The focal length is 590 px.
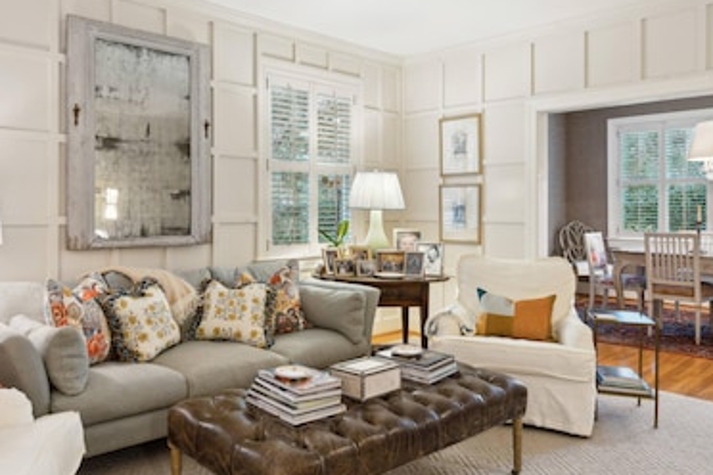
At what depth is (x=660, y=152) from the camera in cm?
819

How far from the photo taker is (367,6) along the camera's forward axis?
167 inches

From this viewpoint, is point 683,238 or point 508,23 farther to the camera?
point 683,238

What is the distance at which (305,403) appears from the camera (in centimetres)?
221

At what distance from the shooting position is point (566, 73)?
4.79m

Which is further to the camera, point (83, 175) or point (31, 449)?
point (83, 175)

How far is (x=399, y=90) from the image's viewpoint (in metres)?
5.77

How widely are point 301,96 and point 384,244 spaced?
139cm

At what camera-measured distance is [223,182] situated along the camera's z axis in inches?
166

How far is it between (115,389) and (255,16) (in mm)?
2945

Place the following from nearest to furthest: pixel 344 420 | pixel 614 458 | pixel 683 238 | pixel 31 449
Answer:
1. pixel 31 449
2. pixel 344 420
3. pixel 614 458
4. pixel 683 238

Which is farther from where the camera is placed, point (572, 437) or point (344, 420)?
point (572, 437)

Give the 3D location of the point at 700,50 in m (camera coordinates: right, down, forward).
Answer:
(2.24, -1.25, 4.24)

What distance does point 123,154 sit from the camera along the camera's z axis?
359 centimetres

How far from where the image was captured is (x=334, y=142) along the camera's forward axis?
16.8ft

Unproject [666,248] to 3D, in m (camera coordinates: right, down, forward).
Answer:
(2.80, 0.08, 5.93)

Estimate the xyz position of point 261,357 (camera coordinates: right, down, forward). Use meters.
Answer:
(-0.52, 0.64, 3.17)

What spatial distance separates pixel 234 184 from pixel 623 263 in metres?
4.11

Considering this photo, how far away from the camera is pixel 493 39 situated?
16.8 ft

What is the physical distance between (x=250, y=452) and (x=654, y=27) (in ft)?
13.4

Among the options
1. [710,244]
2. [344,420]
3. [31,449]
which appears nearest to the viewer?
[31,449]

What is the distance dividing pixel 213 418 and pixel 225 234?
7.31 ft

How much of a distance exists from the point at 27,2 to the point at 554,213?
7292 millimetres
